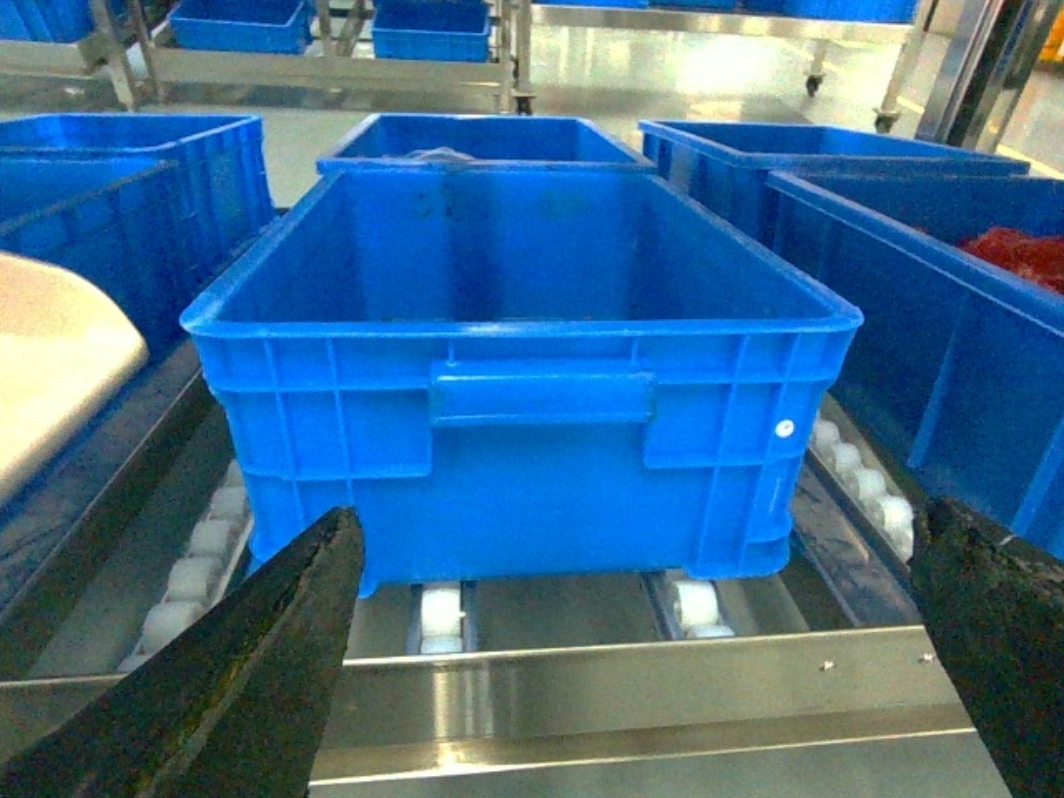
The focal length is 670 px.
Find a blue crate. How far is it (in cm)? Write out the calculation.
Pixel: (549, 373)
Edges: (211, 387), (842, 359)
Size in the image = √((842 − 211)² + (387 − 359)²) = 632 px
Actual size ≈ 30.3 cm
Distance from the camera = focal length × actual size / size in the image = 670 × 30.3 / 632 = 32.1 cm
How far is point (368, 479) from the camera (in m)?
0.333
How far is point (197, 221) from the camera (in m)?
0.771
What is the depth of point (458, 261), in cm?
69.8
